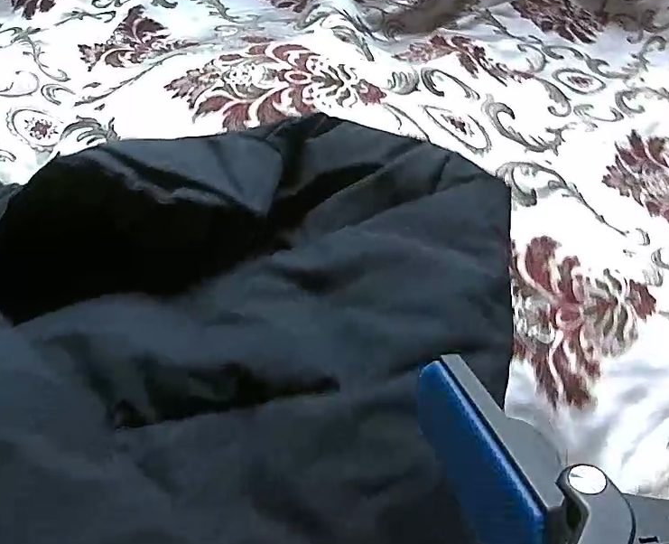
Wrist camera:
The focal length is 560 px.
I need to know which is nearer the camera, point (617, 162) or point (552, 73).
point (617, 162)
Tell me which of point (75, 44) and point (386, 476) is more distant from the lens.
point (75, 44)
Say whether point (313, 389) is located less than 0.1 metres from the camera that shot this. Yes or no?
no
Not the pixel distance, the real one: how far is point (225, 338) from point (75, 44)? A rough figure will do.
0.60 metres
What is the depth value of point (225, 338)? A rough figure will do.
0.25 metres
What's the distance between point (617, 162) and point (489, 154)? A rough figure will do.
0.19 metres
